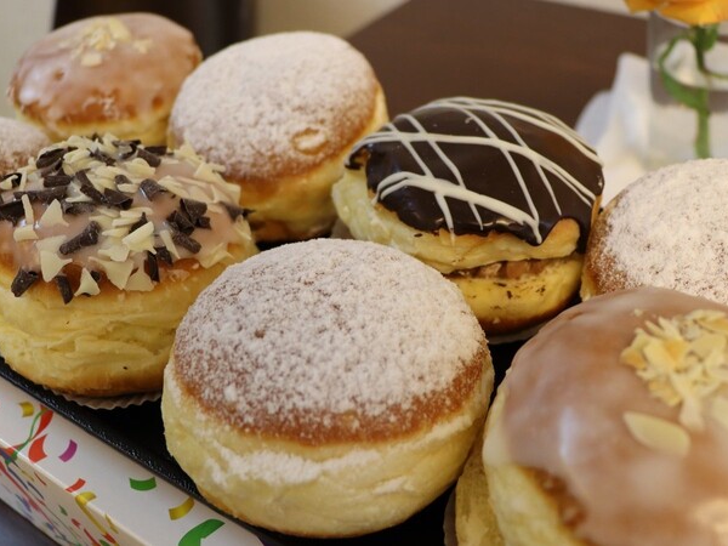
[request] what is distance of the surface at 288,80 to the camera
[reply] 42.0 cm
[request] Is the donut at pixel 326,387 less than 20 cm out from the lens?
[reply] nope
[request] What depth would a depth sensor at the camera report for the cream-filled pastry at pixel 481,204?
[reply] 34.7 cm
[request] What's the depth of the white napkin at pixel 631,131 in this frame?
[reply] 52.7 cm
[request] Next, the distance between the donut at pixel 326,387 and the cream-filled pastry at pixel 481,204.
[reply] 8.7 cm
